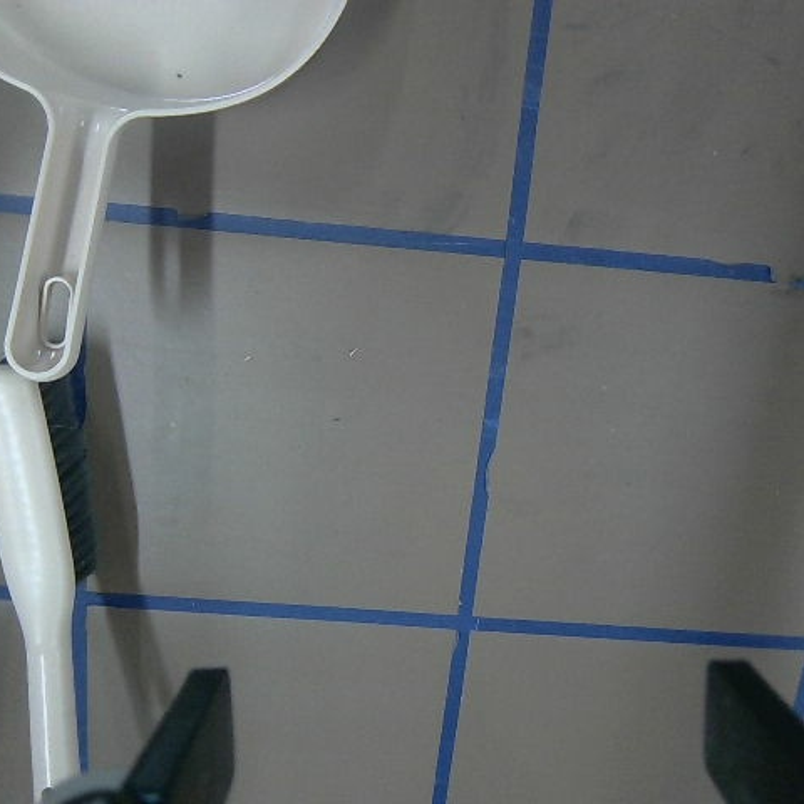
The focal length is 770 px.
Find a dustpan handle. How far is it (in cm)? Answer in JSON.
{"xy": [46, 325], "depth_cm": 36.4}
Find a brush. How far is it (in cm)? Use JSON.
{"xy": [27, 422], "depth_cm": 39.8}
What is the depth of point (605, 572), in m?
0.496
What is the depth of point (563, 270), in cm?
44.6
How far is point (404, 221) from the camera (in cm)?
43.6
